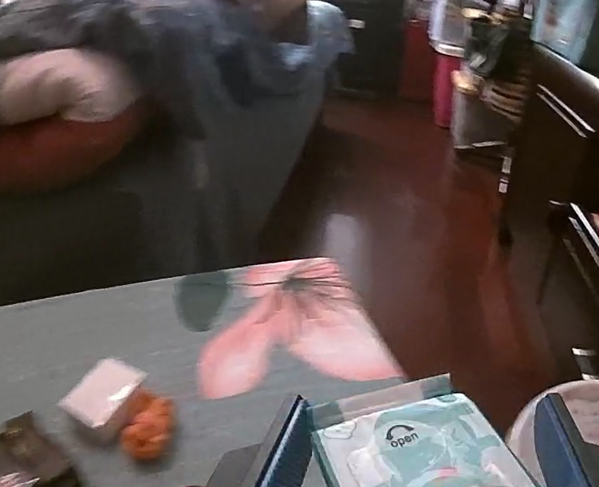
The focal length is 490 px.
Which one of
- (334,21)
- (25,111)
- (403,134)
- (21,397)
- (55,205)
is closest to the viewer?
(21,397)

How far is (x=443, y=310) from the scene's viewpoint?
3.911 feet

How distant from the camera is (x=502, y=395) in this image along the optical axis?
94.5 centimetres

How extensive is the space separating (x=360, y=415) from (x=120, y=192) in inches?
19.71

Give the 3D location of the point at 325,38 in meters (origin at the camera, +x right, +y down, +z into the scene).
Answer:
(0.059, -0.702, 1.587)

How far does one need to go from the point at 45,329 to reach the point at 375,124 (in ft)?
7.19

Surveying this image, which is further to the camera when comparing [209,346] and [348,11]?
[348,11]

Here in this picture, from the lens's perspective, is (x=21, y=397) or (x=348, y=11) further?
(x=348, y=11)

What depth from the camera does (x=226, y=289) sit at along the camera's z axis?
0.40 meters

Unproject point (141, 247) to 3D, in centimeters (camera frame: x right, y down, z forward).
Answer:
(-19.6, 0.3, 58.1)

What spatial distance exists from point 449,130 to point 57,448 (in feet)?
7.73

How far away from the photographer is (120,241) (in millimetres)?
571

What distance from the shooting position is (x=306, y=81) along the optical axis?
4.462ft

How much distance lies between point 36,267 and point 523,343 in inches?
40.91

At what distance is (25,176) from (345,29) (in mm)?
1734

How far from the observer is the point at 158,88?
53.0 centimetres

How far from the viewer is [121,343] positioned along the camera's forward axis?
34.3cm

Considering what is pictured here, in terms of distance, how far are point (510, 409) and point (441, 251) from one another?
2.007 ft

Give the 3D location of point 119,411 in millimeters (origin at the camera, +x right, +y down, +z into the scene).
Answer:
(-114, 97, 271)

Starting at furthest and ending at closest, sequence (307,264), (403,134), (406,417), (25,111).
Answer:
(403,134), (25,111), (307,264), (406,417)

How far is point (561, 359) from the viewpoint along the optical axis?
84.8 cm

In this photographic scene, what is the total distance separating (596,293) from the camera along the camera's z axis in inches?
28.29

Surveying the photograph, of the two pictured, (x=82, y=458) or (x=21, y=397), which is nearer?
(x=82, y=458)
